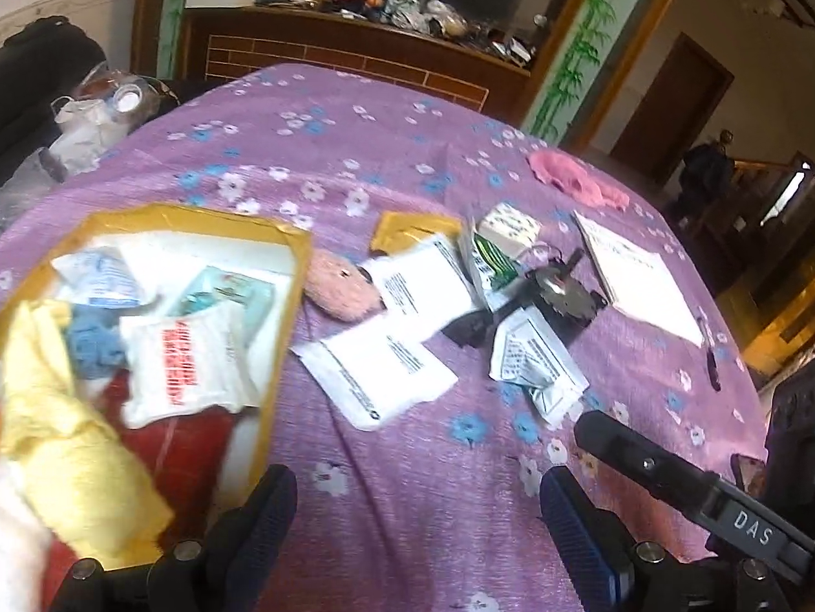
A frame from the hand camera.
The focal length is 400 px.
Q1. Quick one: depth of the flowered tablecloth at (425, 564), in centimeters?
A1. Approx. 18.7 centimeters.

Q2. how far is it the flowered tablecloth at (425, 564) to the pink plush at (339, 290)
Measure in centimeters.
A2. Approx. 16.8 centimeters.

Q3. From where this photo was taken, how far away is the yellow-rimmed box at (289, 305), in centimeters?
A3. Approx. 20.6 centimeters.

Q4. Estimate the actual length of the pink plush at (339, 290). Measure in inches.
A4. Approx. 2.2 inches.

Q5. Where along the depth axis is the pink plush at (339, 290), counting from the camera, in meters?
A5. Approx. 0.243 meters.

